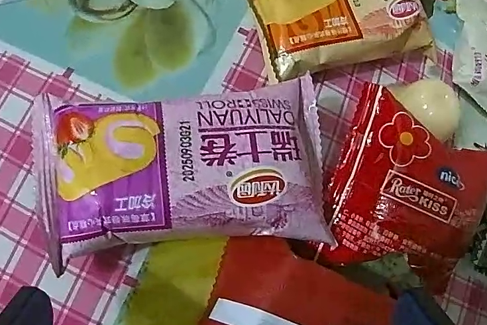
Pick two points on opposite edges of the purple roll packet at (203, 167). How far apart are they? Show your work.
Physical span ~ 10.2 cm
Endpoints: (39, 185), (320, 155)
Span in the image = sqrt((320 - 39)**2 + (185 - 155)**2) = 283 px
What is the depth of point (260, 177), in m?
0.13
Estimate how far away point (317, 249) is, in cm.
15.0
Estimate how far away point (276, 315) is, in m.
0.13
